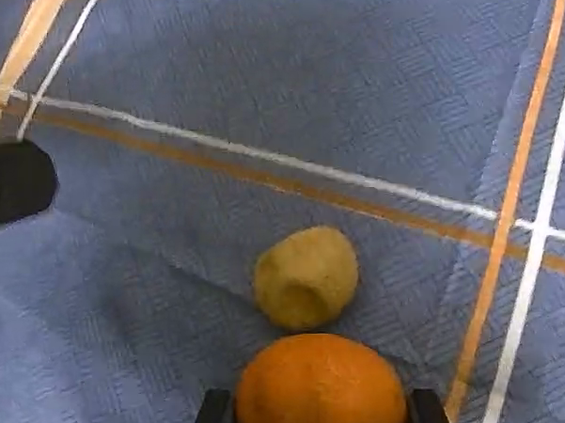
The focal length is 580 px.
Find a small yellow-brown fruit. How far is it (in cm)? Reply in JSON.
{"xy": [306, 277], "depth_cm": 13.4}
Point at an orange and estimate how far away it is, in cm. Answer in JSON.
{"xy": [321, 414], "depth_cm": 10.6}
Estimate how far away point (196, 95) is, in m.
0.190
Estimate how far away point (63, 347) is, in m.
0.170
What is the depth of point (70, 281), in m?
0.179
